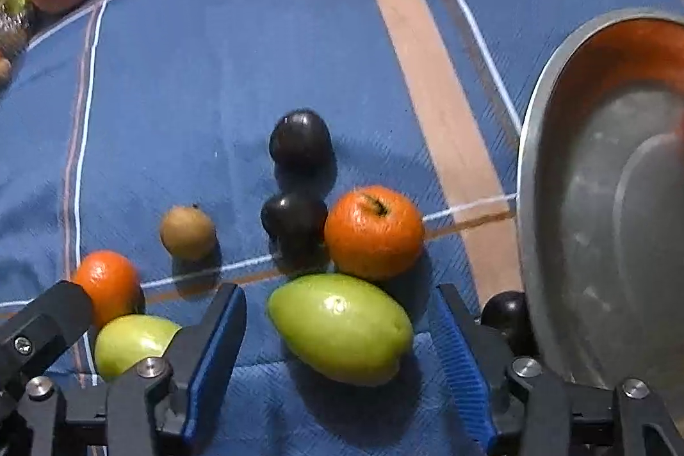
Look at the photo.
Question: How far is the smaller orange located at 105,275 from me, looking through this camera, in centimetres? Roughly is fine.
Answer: The depth is 15 cm.

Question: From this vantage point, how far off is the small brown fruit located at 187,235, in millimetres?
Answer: Approximately 155 mm.

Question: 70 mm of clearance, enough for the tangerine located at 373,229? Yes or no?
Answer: Yes.

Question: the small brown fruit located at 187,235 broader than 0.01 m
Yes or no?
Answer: Yes.

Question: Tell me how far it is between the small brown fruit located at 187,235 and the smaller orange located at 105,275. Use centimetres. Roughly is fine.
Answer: The distance is about 4 cm.

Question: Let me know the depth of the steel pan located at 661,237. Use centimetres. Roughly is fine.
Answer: It's about 14 cm away.

